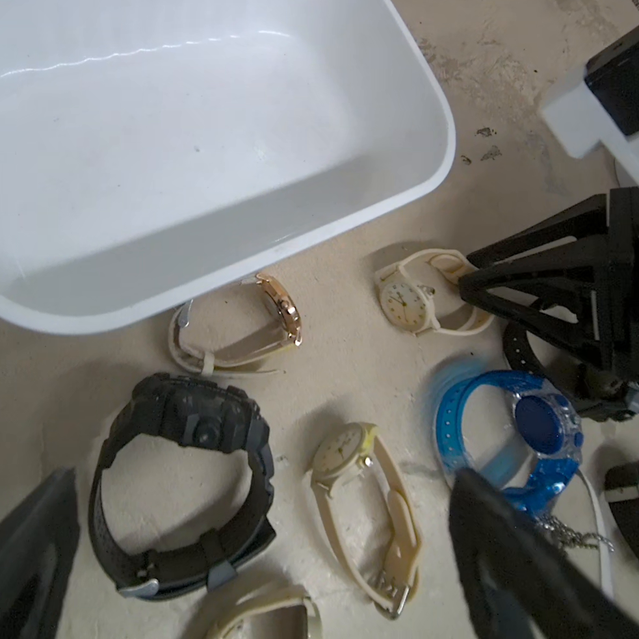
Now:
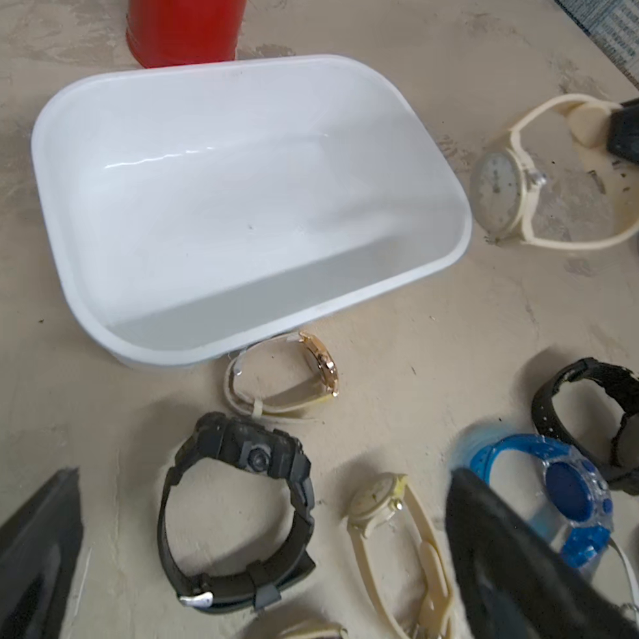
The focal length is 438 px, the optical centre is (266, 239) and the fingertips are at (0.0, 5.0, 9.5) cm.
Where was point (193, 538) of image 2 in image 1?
[137, 513]
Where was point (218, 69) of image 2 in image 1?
out of view
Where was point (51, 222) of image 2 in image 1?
out of view
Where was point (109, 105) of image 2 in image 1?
out of view
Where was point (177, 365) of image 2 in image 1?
[99, 331]
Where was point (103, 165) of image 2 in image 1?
out of view
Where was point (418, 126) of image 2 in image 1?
[398, 24]
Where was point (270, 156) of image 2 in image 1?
[221, 61]
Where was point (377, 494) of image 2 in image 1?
[344, 448]
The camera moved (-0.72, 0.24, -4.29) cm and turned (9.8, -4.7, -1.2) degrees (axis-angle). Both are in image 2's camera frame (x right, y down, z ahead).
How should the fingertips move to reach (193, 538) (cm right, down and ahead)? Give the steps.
Same point in image 1: (137, 513)
Lens distortion: small
Corrected for the turn = (137, 513) rotated by (-9.8, 4.7, 1.2) degrees = (154, 620)
Disparity in y = 620 - 538 = 82 px
Pixels from centre = 620 - 239 = 381 px
Depth = (focal length * move down - pixels from centre * move ahead) / disparity = (438 * 0.24 - 381 * (-4.29)) / 82 = (105.12 - (-1634.49)) / 82 = 1739.61 / 82 = 21.2 cm
Right of the camera ~ -3.5 cm
Down from the camera ~ 13.6 cm
Offset = (right, down, depth) - fingertips = (-3.5, 13.6, 21.2) - (0.0, 5.0, 9.5) = (-3.5, 8.6, 11.7) cm
Would the fingertips close on that exact spot? no
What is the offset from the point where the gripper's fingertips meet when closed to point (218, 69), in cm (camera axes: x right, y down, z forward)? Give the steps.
Same point in image 1: out of view, so can't triangulate
Depth by eye ~ 27.5 cm
Right of the camera ~ -3.0 cm
Down from the camera ~ -10.0 cm
Offset = (right, down, depth) - fingertips = (-3.0, -10.0, 27.5) - (0.0, 5.0, 9.5) = (-3.0, -15.0, 18.0) cm
Would the fingertips close on that exact spot? no
